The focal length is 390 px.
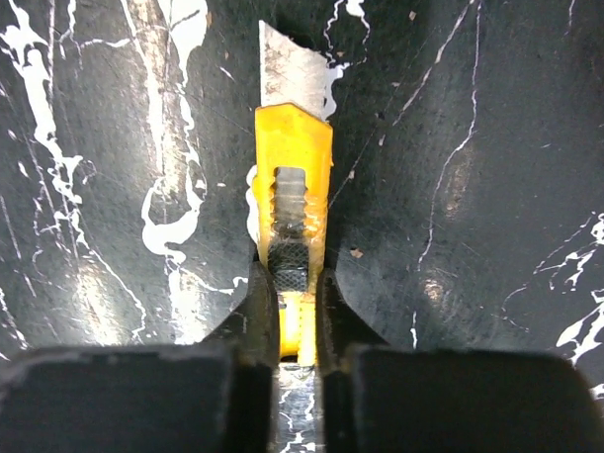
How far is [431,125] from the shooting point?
0.388ft

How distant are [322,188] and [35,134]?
0.094 meters

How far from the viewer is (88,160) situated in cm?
12.8

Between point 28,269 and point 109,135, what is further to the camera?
point 28,269

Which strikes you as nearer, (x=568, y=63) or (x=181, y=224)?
(x=568, y=63)

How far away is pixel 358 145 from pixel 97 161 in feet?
0.282

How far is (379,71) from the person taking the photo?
0.110 meters

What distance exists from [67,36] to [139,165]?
4.1cm

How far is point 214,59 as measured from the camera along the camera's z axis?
11.0cm

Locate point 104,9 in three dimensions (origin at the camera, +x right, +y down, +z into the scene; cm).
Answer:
(-5.3, -5.8, 10.4)

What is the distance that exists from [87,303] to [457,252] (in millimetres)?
153

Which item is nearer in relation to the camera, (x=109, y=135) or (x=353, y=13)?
(x=353, y=13)

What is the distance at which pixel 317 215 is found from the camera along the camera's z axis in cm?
12.4

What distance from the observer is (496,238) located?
0.140 meters

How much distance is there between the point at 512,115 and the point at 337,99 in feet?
0.175

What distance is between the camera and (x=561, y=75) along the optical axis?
0.109 metres

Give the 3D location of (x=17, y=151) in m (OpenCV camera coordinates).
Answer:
(-0.094, -0.025, 0.127)

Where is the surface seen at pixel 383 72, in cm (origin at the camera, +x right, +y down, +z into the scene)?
(2.3, -4.4, 11.0)

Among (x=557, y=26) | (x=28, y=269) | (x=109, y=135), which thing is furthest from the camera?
(x=28, y=269)

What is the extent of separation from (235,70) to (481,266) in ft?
0.370

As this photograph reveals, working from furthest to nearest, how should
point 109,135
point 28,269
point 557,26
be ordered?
point 28,269
point 109,135
point 557,26

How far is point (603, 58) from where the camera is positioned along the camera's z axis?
106mm

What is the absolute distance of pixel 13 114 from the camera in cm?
12.0
